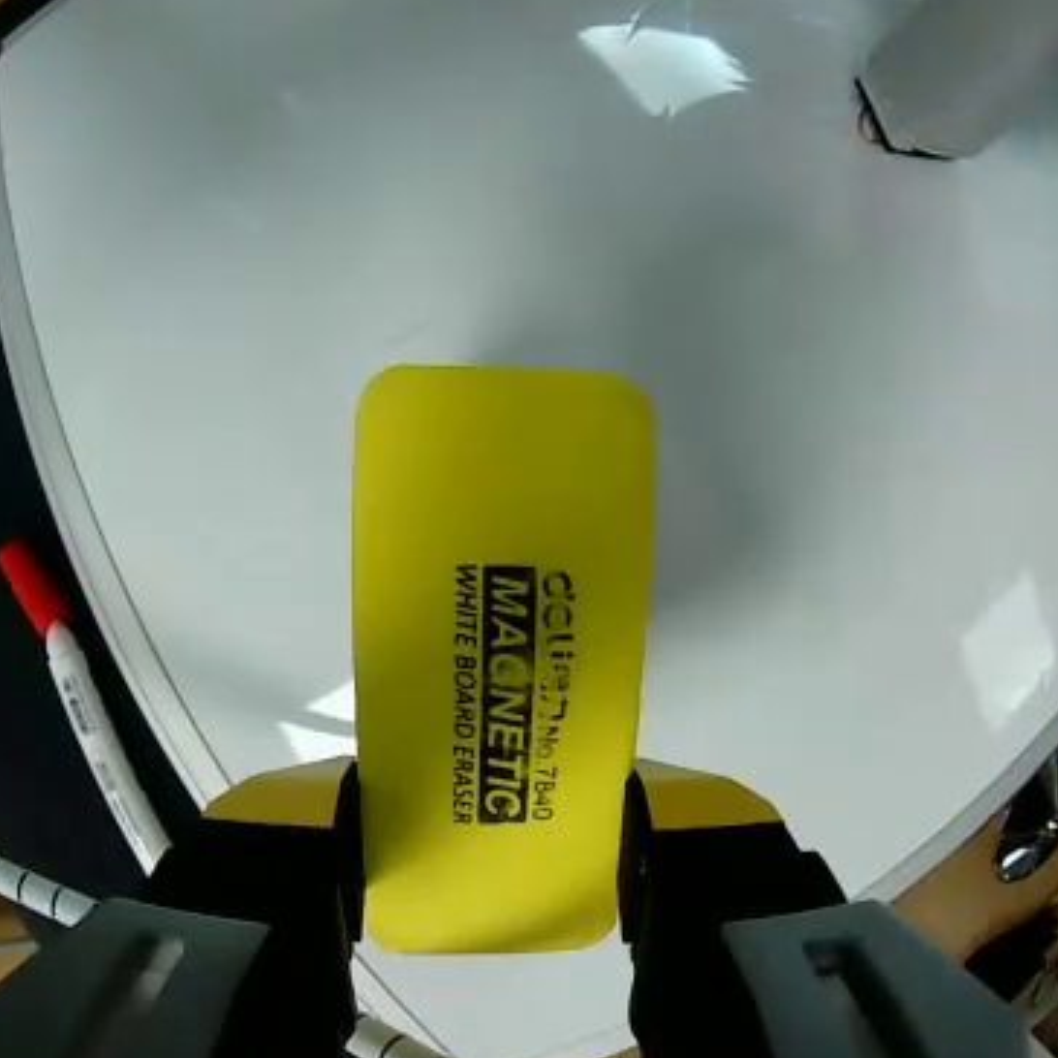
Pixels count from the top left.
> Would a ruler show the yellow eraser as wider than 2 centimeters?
yes
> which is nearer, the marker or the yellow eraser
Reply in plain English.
The marker and the yellow eraser differ in depth, and the closer of them is the yellow eraser.
